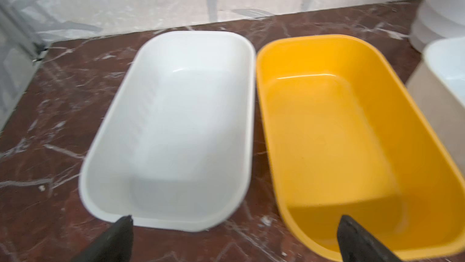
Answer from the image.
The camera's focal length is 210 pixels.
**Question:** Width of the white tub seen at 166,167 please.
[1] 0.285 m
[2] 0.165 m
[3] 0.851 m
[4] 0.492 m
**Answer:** [2] 0.165 m

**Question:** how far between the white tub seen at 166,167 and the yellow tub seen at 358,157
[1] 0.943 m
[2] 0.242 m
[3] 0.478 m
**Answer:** [2] 0.242 m

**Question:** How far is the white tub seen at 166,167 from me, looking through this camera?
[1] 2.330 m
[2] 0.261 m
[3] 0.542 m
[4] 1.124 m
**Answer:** [2] 0.261 m

